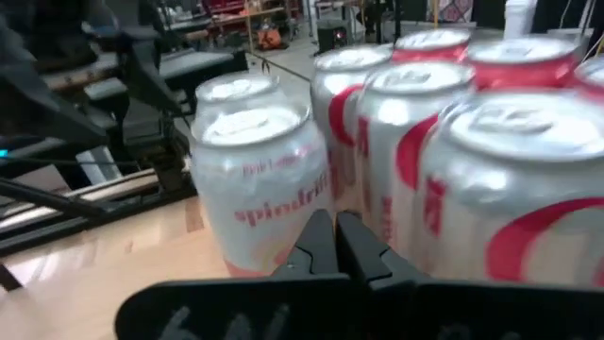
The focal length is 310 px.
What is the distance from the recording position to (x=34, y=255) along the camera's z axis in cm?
50.3

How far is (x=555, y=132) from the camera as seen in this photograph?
92 mm

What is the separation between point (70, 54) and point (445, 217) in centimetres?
34.5

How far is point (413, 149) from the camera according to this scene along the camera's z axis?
0.145 m

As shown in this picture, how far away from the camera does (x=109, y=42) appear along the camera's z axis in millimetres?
288

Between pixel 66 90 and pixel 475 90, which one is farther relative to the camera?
pixel 66 90

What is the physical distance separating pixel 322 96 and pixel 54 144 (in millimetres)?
872

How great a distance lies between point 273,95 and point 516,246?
13.8 centimetres

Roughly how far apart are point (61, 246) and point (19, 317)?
0.366m

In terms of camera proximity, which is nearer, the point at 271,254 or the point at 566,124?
the point at 566,124

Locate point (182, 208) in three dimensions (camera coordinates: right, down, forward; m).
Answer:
(-0.221, 0.066, 0.557)

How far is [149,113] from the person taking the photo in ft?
1.775

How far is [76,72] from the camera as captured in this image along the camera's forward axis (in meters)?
0.284

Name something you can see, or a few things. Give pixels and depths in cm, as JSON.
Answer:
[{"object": "red-striped can", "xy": [406, 142], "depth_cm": 14.5}, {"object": "pale can", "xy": [256, 179], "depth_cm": 12.2}]

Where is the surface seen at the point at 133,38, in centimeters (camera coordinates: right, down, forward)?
(-17.4, -13.6, 30.9)

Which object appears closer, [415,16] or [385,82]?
[385,82]

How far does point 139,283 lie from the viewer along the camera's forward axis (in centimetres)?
22.6

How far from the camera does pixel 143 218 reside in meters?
0.546
